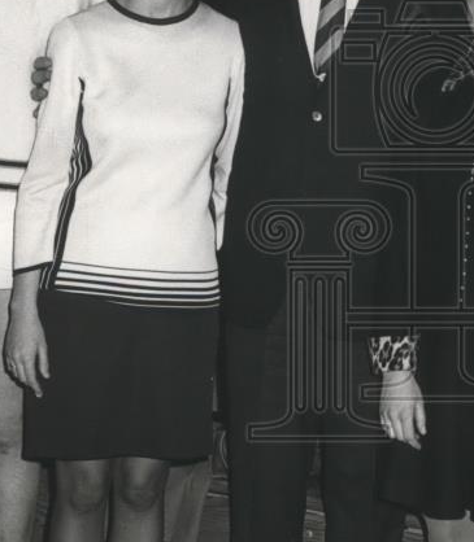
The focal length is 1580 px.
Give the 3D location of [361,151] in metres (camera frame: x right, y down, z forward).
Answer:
(0.21, -0.20, 2.69)

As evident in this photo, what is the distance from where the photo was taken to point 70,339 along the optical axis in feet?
8.97

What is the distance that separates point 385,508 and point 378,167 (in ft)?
2.04

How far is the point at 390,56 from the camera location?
105 inches

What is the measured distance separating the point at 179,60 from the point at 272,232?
34 cm

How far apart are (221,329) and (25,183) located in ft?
1.43

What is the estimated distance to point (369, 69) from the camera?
105 inches

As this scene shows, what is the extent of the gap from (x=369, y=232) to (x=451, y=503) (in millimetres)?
479

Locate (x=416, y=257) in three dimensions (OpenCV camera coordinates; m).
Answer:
(0.30, -0.02, 2.65)

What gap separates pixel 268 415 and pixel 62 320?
0.40m

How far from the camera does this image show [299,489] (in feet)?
9.36

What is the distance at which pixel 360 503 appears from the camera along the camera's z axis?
281 centimetres

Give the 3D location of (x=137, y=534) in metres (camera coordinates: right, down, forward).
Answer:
(-0.18, 0.47, 2.83)

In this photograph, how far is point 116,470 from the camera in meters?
2.80

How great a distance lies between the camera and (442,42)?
8.58 feet

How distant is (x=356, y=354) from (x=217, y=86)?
525 millimetres

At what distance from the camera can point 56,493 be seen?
9.23ft

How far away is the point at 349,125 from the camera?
8.85 feet
